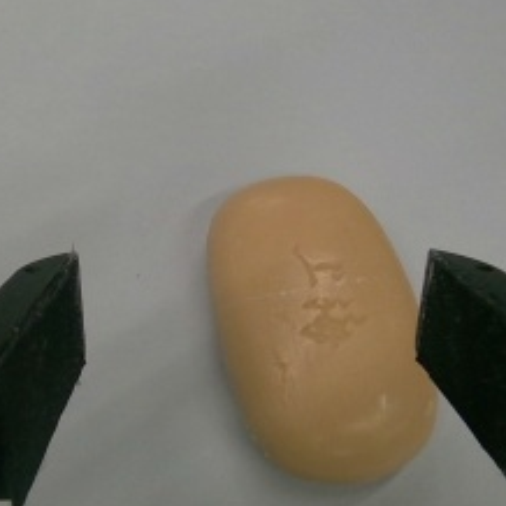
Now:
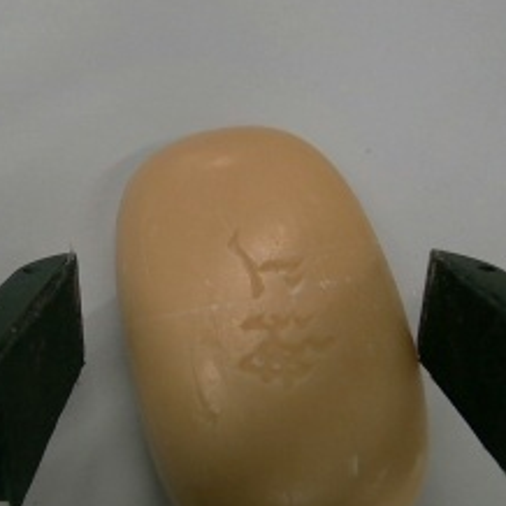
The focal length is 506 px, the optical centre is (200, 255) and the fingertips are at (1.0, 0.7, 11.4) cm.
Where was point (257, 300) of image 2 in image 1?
[313, 289]
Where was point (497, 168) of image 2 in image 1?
[489, 208]
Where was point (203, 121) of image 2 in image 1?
[264, 173]
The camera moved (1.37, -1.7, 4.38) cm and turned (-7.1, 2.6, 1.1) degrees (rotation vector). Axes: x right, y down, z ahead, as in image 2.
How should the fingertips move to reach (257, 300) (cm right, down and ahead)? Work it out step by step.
Match in image 1: (313, 289)
Lens distortion: small
Without the rotation = (313, 289) rotated by (7.1, -2.6, -1.1) degrees = (289, 224)
Parallax in y = 224 - 300 = -76 px
Pixels from centre = 224 - 255 = -31 px
Depth = (focal length × move down - pixels from centre × move ahead) / parallax = (506 × (-1.7) - (-31) × 4.38) / (-76) = (-860.2 - (-135.78)) / (-76) = -724.42 / (-76) = 9.5 cm
Right of the camera = (x - centre x) × depth / focal length = (257 - 200) × 9.5 / 506 = 1.1 cm
Down from the camera = (y - centre y) × depth / focal length = (300 - 255) × 9.5 / 506 = 0.8 cm
From the fingertips = (right, down, depth) - fingertips = (1.1, 0.8, 9.5) - (1.0, 0.7, 11.4) = (0.1, 0.1, -1.9) cm
If I closed now, would that point be between the fingertips? yes
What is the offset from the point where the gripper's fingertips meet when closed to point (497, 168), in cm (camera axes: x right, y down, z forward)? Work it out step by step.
Match in image 1: (489, 208)
Lens distortion: small
Without the rotation = (489, 208) rotated by (7.1, -2.6, -1.1) degrees = (463, 140)
Parallax in x = 463 - 497 = -34 px
Pixels from centre = 463 - 200 = 263 px
Depth = (focal length × move right - pixels from centre × move ahead) / parallax = (506 × 1.37 - 263 × 4.38) / (-34) = (693.22 - 1151.94) / (-34) = -458.72 / (-34) = 13.5 cm
Right of the camera = (x - centre x) × depth / focal length = (497 - 200) × 13.5 / 506 = 7.9 cm
Down from the camera = (y - centre y) × depth / focal length = (168 - 255) × 13.5 / 506 = -2.3 cm
From the fingertips = (right, down, depth) - fingertips = (7.9, -2.3, 13.5) - (1.0, 0.7, 11.4) = (6.9, -3.0, 2.1) cm
If I closed now, would that point be between the fingertips? no
